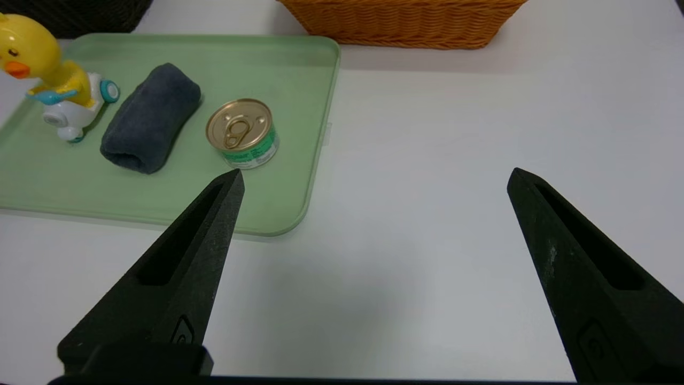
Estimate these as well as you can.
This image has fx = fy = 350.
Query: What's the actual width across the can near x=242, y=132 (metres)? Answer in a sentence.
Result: In reality, the can near x=242, y=132 is 0.06m wide.
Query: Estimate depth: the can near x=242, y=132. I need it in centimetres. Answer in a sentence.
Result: The can near x=242, y=132 lies at roughly 33cm from the camera.
